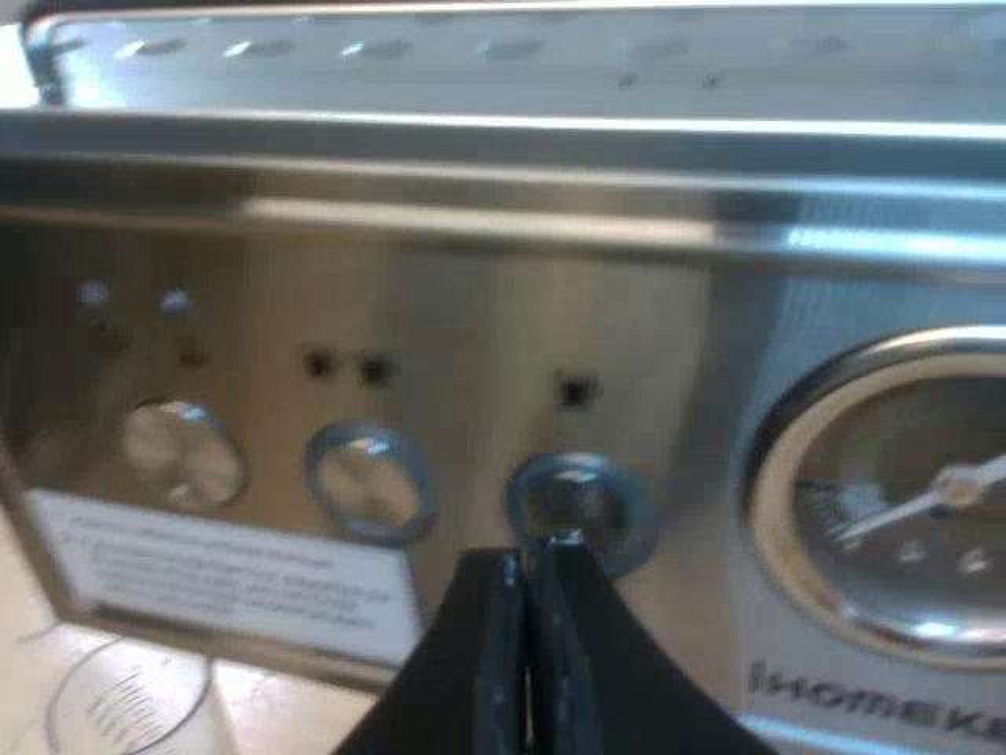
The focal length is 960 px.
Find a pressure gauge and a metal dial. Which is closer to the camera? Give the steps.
Pressure gauge: at (912, 488), depth ≈ 11.0 cm
Metal dial: at (181, 452), depth ≈ 14.3 cm
Compare the depths: 11.0 < 14.3
Answer: pressure gauge
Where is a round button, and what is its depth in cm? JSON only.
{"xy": [579, 511], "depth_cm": 12.5}
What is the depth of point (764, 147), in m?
0.094
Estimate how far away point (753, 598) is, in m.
0.124
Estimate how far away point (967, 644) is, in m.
0.117
